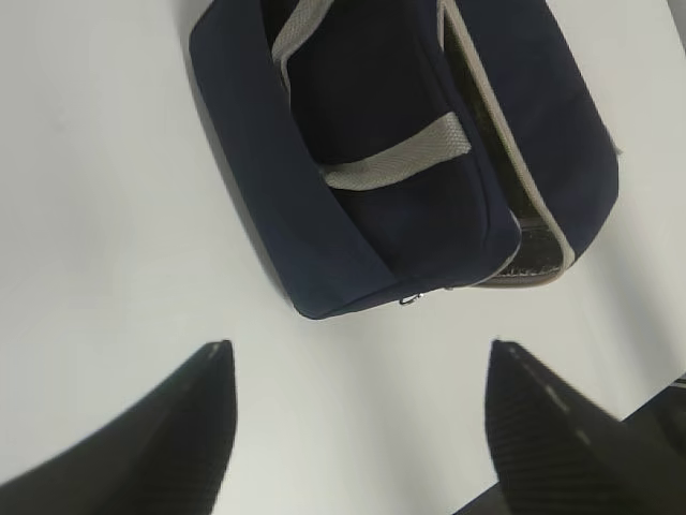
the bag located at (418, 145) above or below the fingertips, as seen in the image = Above
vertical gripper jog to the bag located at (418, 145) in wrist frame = Up: 0.9 inches
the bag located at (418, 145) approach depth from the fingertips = 6.3 inches
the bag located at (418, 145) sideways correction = Right: 1.3 inches
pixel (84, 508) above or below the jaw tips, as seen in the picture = Below
